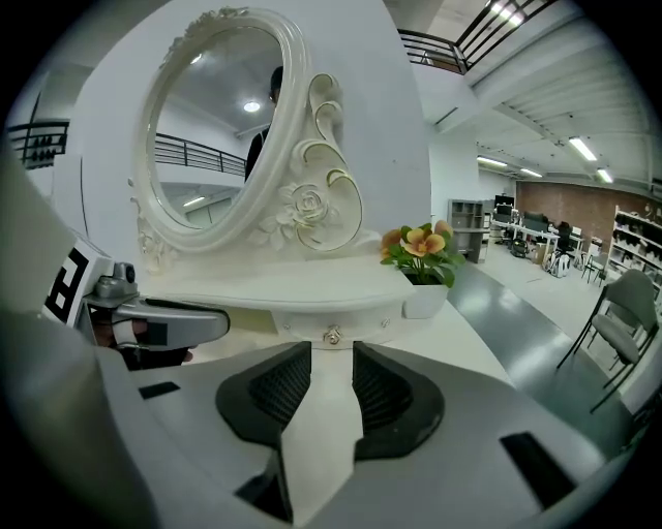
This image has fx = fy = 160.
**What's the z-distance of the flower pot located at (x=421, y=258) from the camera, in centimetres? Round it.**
~18 centimetres.

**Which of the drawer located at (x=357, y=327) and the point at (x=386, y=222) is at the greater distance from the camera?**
The point at (x=386, y=222).

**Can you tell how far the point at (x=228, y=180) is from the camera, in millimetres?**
~3558 millimetres.

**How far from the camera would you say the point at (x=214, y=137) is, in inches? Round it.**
~106 inches.

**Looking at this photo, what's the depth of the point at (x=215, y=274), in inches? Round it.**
~11 inches.

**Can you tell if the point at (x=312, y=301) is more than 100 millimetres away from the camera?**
Yes.

